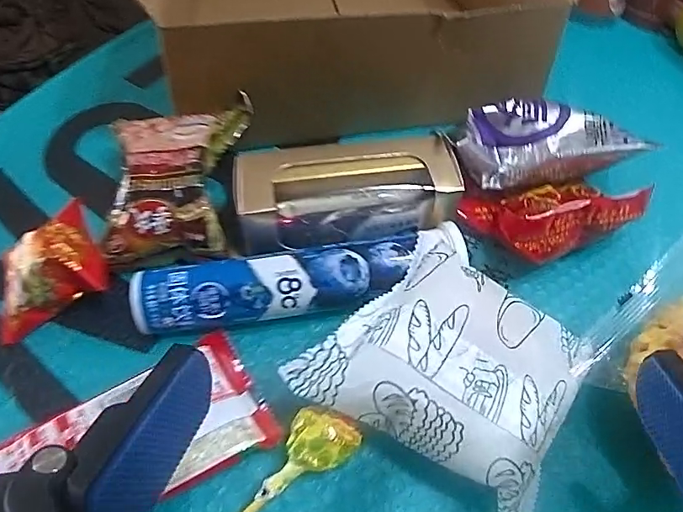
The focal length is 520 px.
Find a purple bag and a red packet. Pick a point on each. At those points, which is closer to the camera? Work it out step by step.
Purple bag: at (531, 139), depth ≈ 25.7 cm
Red packet: at (556, 219), depth ≈ 22.8 cm
Compare the depths: 22.8 < 25.7
Closer: red packet
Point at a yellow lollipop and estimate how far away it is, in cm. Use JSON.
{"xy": [312, 451], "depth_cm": 16.6}
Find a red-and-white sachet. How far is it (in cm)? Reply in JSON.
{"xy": [230, 424], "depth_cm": 17.8}
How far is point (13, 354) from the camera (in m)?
0.179
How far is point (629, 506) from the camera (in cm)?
17.7
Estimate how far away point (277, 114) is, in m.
0.277
